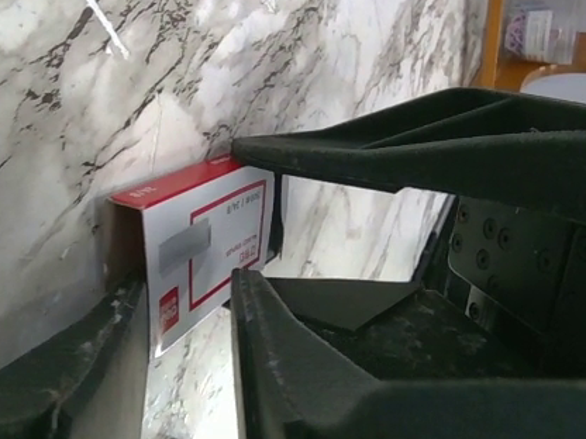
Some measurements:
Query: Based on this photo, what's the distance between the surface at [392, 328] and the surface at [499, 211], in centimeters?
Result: 5.0
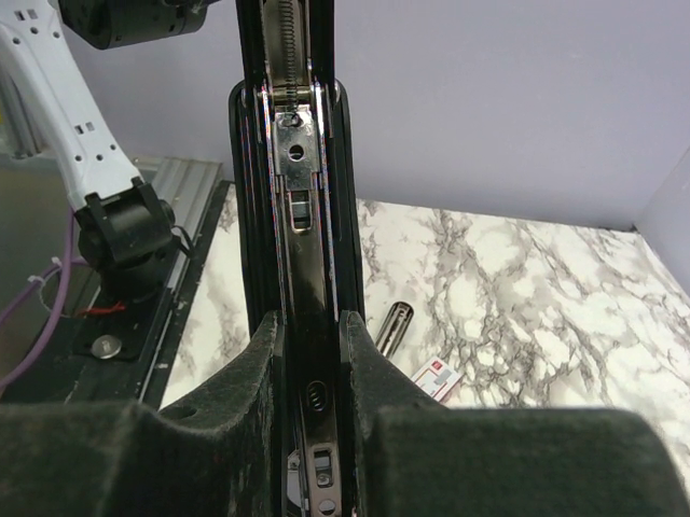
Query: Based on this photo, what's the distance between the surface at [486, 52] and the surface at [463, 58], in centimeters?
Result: 3.3
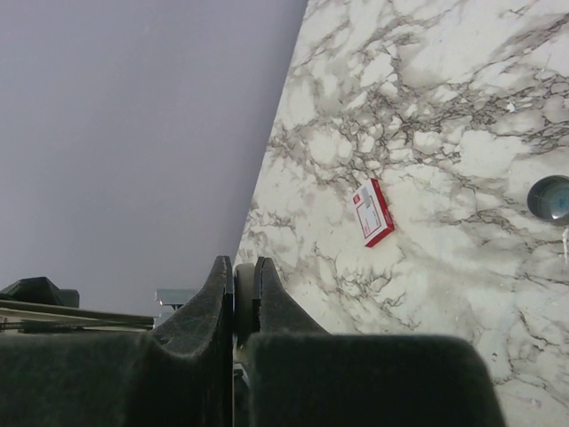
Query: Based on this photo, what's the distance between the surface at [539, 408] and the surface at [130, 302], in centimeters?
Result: 65.4
